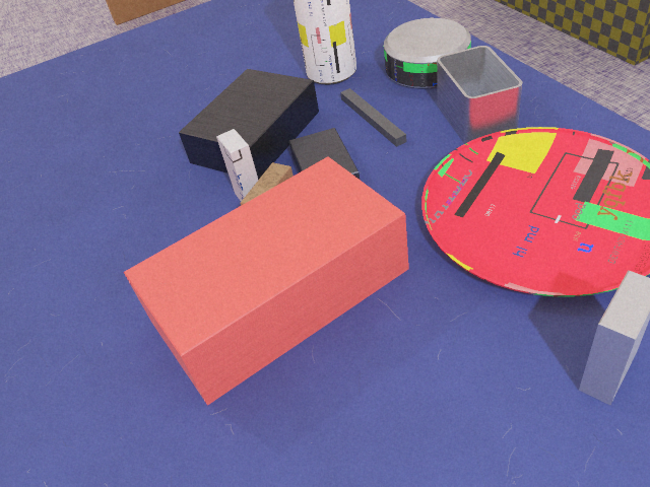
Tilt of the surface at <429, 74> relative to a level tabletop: 90°
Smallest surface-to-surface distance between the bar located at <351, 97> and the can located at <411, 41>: 4.3 cm
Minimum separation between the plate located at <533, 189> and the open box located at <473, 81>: 0.7 cm
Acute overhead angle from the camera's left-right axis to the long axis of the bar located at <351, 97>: 61°
